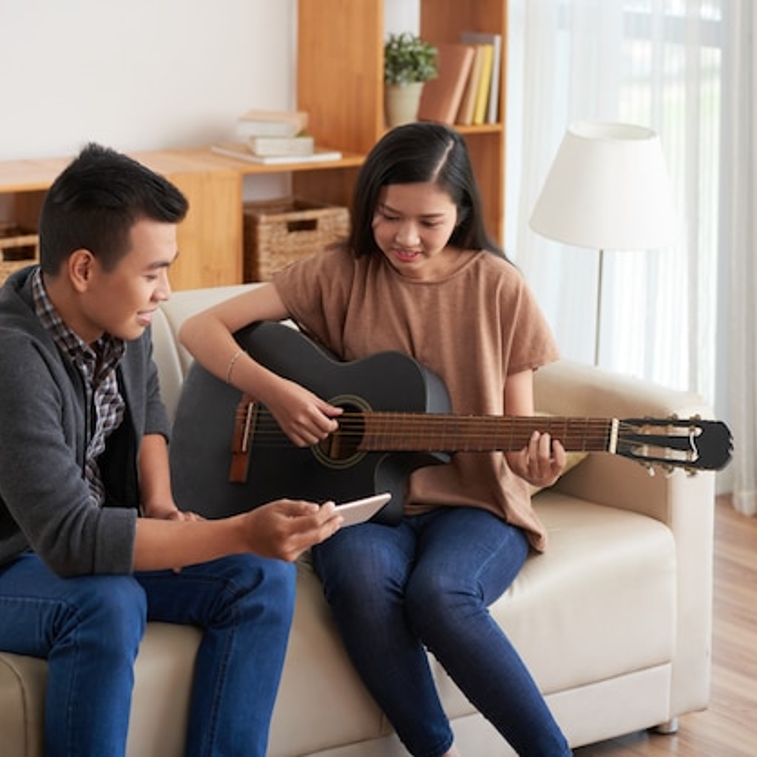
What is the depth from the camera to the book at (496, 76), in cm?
435.9
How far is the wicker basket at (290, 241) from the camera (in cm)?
410.2
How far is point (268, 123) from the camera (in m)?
4.062
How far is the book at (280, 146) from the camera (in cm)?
405.1
